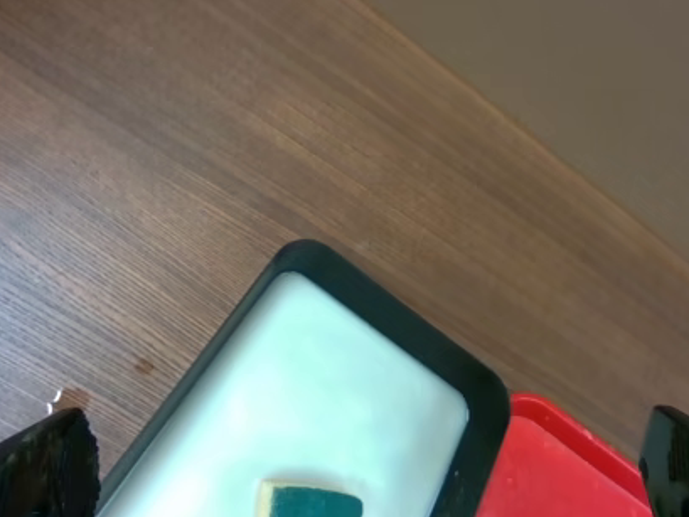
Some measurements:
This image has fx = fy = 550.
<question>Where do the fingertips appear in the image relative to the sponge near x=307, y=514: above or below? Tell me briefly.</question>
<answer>The fingertips appear above the sponge near x=307, y=514 in the image.</answer>
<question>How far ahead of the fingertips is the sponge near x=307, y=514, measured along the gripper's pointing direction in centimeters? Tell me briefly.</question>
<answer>About 12.7 centimeters, forward only.</answer>
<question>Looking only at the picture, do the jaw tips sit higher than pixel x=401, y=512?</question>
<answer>Yes.</answer>
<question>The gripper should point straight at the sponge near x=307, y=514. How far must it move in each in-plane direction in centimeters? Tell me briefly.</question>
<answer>Approximately 3.3 centimeters to the left and 18.6 centimeters down.</answer>
